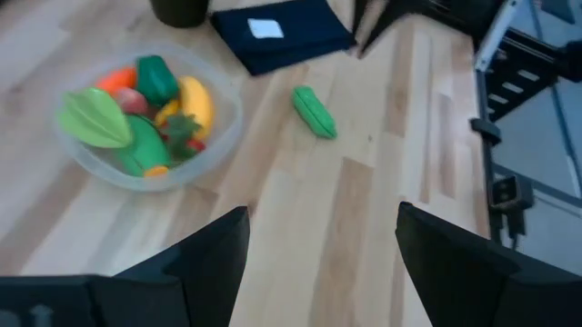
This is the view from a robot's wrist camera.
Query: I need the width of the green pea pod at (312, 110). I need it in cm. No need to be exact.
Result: ~3 centimetres
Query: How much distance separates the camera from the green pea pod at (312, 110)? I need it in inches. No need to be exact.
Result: ~16 inches
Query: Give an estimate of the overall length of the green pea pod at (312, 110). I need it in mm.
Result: ~88 millimetres
